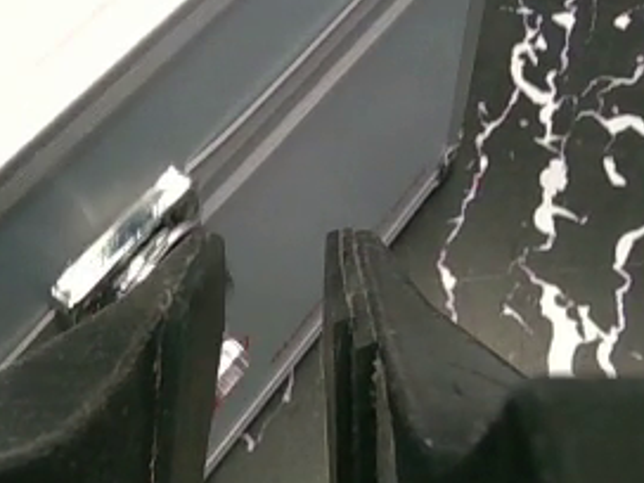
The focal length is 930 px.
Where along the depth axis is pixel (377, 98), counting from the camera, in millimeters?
215 mm
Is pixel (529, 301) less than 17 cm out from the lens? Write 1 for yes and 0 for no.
0
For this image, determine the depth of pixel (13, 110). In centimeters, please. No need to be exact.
12 cm
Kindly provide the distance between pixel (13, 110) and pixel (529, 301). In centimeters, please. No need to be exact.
19 cm
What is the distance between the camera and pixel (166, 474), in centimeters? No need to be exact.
10 cm
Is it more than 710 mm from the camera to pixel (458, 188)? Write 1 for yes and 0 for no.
0
